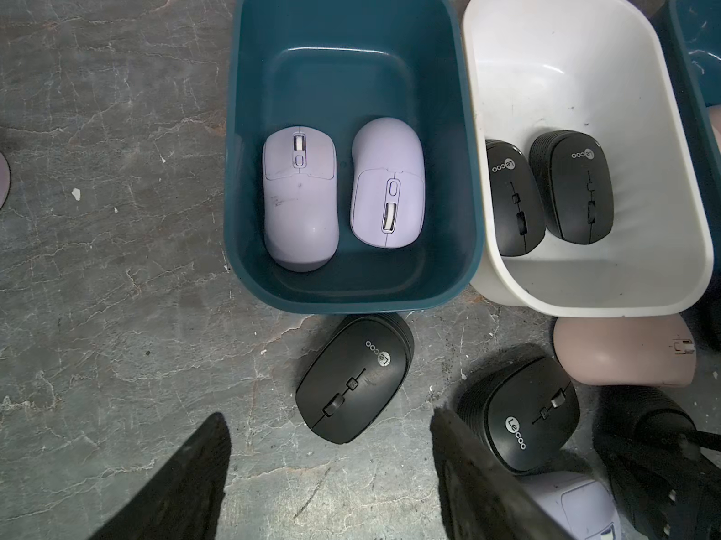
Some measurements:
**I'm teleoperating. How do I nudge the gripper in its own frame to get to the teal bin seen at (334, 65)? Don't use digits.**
Right: zero centimetres, then up: eleven centimetres, then forward: twenty-seven centimetres.

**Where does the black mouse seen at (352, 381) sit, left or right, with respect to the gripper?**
Right.

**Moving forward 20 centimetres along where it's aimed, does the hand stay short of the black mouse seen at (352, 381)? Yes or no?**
No.

